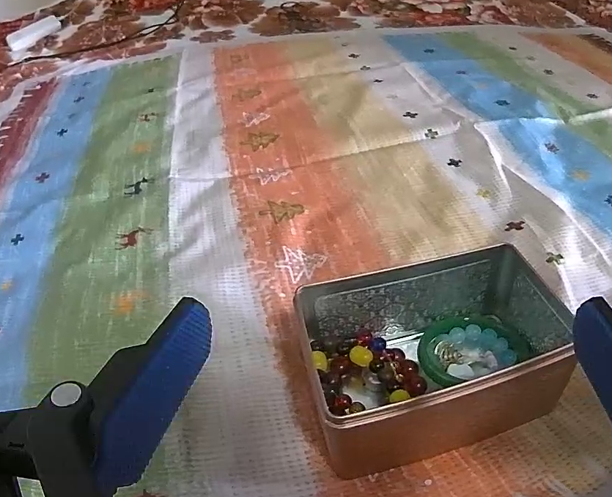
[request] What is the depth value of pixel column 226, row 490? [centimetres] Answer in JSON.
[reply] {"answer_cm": 22.1}
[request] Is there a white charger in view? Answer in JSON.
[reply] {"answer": true}
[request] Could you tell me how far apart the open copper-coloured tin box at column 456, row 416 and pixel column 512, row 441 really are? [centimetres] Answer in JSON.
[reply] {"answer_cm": 5.9}
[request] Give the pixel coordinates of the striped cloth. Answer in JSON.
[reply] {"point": [309, 150]}
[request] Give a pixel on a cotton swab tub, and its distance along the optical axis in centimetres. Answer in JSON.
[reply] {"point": null, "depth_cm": null}
